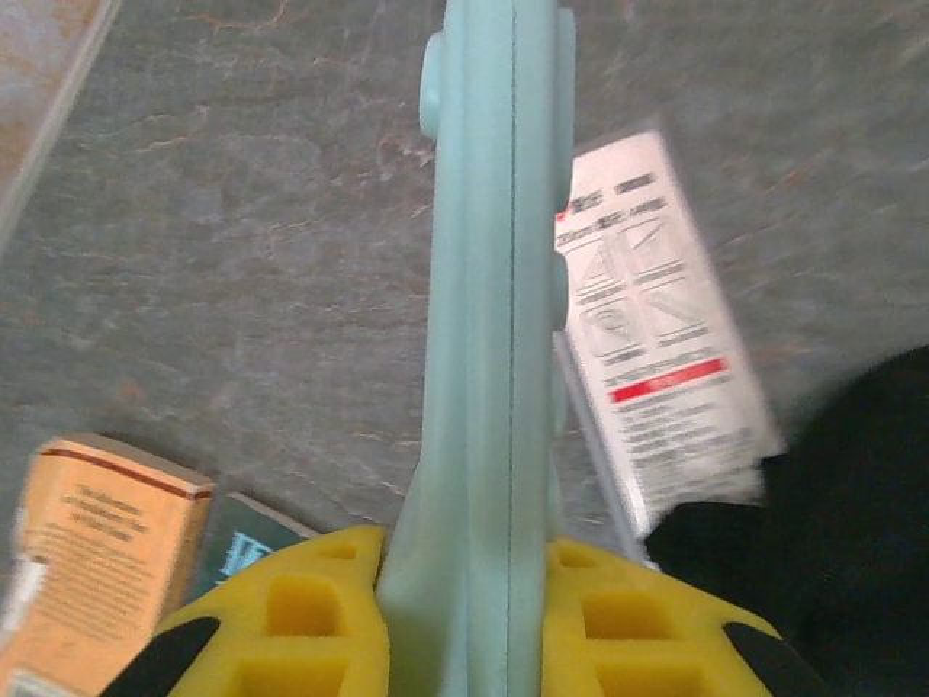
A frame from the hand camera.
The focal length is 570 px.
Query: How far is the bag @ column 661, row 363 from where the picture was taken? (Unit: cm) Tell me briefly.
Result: The bag @ column 661, row 363 sits 27.1 centimetres from the camera.
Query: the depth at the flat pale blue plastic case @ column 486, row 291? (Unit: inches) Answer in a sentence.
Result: The camera is separated from the flat pale blue plastic case @ column 486, row 291 by 2.4 inches.
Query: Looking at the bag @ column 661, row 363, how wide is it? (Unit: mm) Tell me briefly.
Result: The bag @ column 661, row 363 is approximately 76 millimetres in width.
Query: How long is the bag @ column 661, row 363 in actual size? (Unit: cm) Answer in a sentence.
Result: Physically, the bag @ column 661, row 363 is about 17.9 centimetres in length.
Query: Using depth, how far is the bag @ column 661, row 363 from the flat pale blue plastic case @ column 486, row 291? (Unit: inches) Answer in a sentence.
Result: The flat pale blue plastic case @ column 486, row 291 lies at a distance from the bag @ column 661, row 363 of about 9.1 inches.
